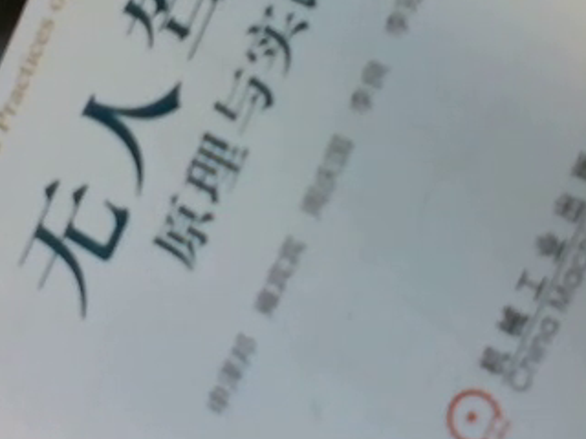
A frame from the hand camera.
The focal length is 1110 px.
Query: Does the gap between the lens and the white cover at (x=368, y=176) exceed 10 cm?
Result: yes
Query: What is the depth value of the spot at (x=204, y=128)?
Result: around 16.5 cm
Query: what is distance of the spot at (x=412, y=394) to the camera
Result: around 14.9 cm
